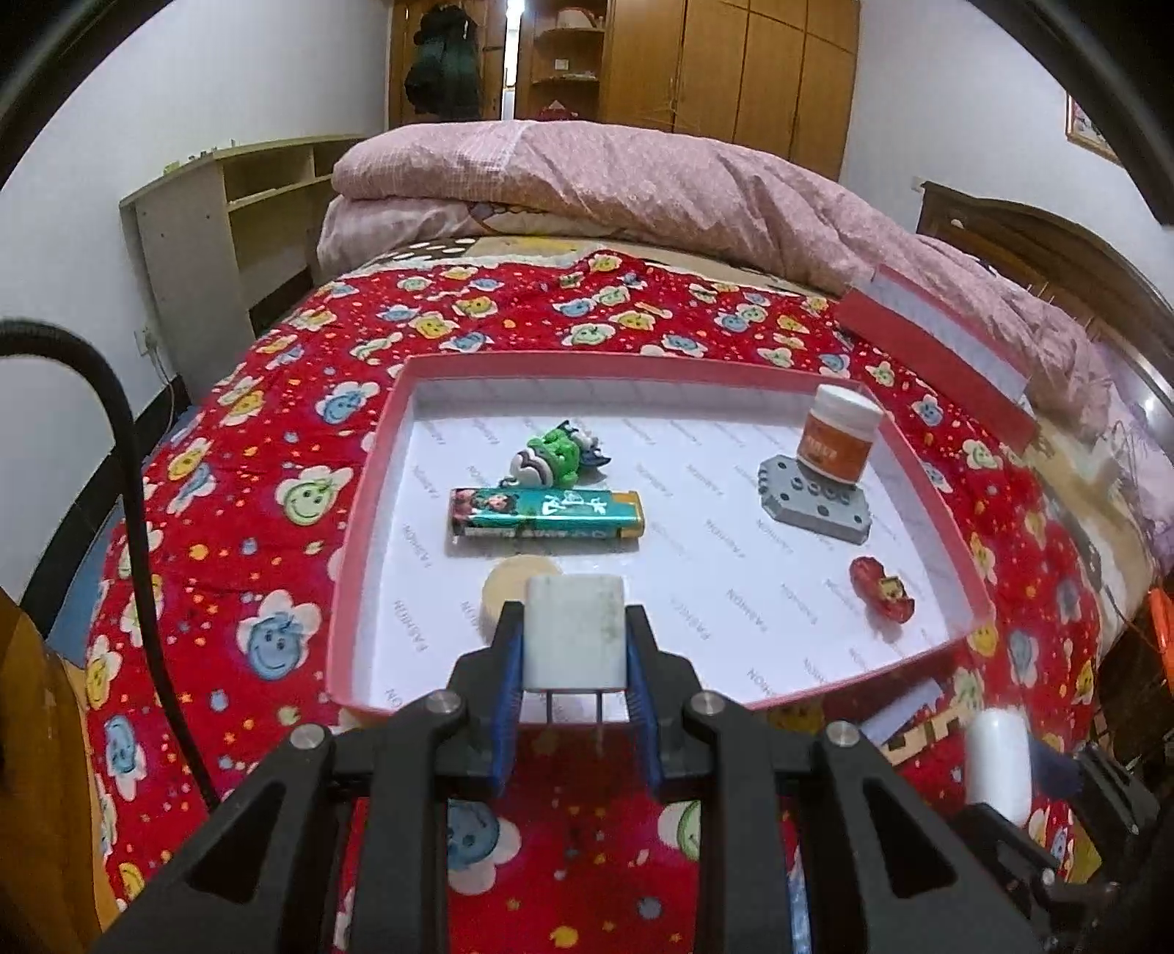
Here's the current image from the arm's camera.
### After rotating the photo 90 degrees counterclockwise, is the battery at pixel x=478, y=511 lower or higher than the jar?
lower

### Splitting the picture with one vertical line so the jar and the battery at pixel x=478, y=511 land on different sides, which side gets the battery at pixel x=478, y=511: left or right?
left

